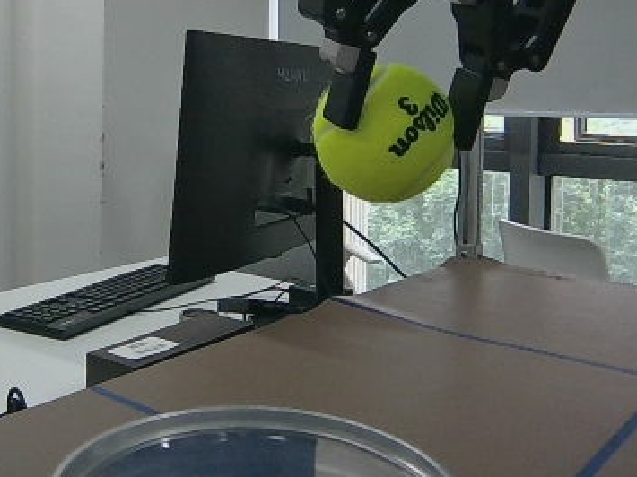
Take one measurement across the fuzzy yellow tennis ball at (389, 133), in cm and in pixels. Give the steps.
Real size ≈ 6.8 cm
Opposite edges: (323, 169), (447, 103)
Size in pixels = sqrt((447 - 323)^2 + (169 - 103)^2) = 140 px
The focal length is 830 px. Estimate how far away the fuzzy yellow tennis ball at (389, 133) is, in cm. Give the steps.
Depth = focal length * real size / size in pixels = 830 * 6.8 / 140 = 40.3 cm
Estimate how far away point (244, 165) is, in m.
1.132
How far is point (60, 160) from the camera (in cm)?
246.5
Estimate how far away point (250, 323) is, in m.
1.106
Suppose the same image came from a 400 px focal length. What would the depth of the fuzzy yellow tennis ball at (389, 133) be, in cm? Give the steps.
Depth = focal length * real size / size in pixels = 400 * 6.8 / 140 = 19.4 cm
